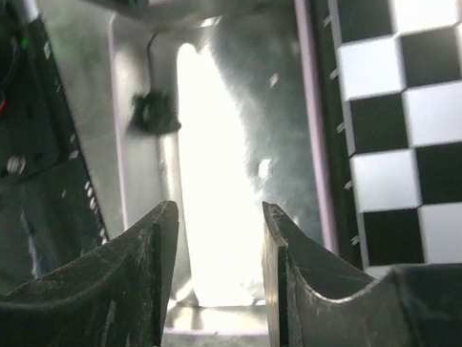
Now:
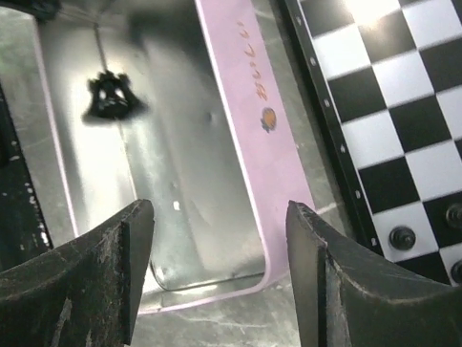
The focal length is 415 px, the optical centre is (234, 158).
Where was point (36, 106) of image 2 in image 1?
[97, 98]
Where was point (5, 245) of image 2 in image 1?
[65, 249]
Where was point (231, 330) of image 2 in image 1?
out of view
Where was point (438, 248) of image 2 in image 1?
out of view
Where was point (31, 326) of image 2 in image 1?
on the gripper
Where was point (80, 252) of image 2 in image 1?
on the gripper
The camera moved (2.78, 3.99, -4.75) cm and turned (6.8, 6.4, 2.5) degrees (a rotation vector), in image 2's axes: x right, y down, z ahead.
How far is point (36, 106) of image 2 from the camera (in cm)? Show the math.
Same point in image 1: (97, 98)
Lens distortion: small
Without the rotation = (97, 98) rotated by (-6.8, -6.4, -2.5) degrees = (43, 153)
Shift in y = 153 - 106 = 47 px
Pixels from centre = 153 - 158 = -5 px
Depth = (focal length * move down - pixels from centre * move ahead) / shift = (415 * 3.99 - (-5) * (-4.75)) / 47 = (1655.85 - 23.75) / 47 = 1632.1 / 47 = 34.7 cm
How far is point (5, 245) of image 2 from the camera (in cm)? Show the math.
Same point in image 1: (65, 249)
Lens distortion: small
Without the rotation = (65, 249) rotated by (-6.8, -6.4, -2.5) degrees = (6, 318)
Shift in y = 318 - 245 = 73 px
Pixels from centre = 318 - 158 = 160 px
Depth = (focal length * move down - pixels from centre * move ahead) / shift = (415 * 3.99 - 160 * (-4.75)) / 73 = (1655.85 - (-760)) / 73 = 2415.85 / 73 = 33.1 cm
